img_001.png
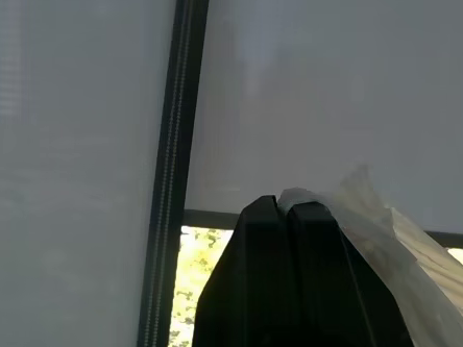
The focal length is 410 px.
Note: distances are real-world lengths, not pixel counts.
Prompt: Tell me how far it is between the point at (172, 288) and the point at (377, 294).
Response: 66 cm

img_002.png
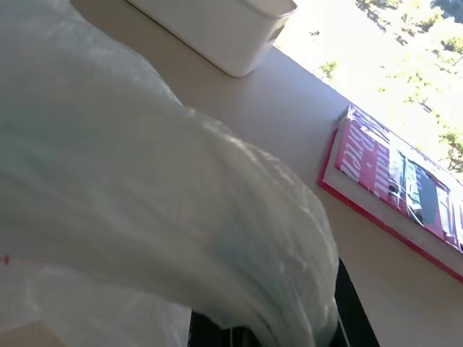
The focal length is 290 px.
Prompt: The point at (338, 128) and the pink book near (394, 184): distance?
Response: 10 cm

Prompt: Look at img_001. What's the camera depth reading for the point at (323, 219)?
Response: 8 cm

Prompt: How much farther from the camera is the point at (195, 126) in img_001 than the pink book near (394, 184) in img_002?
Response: 36 cm

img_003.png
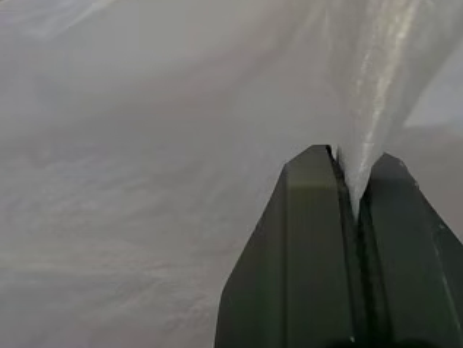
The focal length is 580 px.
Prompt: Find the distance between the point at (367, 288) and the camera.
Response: 6 cm

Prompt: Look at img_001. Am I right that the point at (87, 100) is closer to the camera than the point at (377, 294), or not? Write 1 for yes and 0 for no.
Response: 0

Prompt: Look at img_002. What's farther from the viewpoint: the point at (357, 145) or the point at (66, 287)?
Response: the point at (357, 145)

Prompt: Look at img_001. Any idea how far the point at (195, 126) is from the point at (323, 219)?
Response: 61 cm

